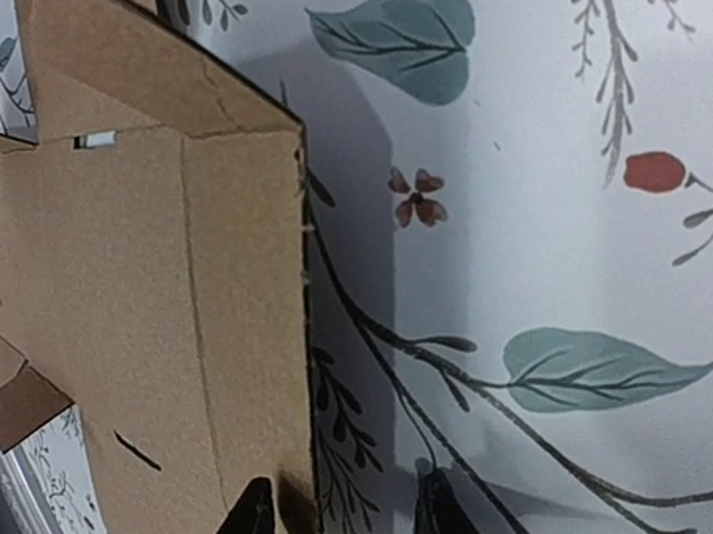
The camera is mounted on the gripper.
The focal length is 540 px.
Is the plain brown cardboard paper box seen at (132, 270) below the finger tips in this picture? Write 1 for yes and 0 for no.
0.
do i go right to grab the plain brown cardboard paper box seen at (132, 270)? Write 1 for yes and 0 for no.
0
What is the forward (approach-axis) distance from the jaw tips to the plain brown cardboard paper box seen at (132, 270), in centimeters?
Around 6.3 centimeters.
